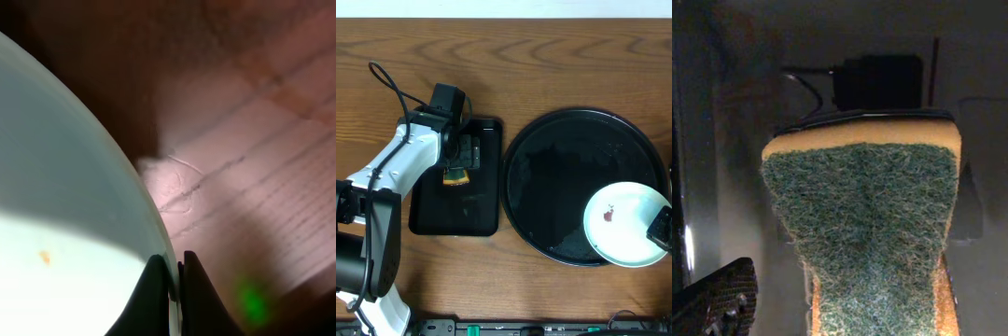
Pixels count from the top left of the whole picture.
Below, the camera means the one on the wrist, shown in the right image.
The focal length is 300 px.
| fingers-to-green-and-yellow scouring sponge at (862,214) vertical offset, gripper frame | Up: 1.1 in |
| camera depth of the green-and-yellow scouring sponge at (862,214) | 3.0 in |
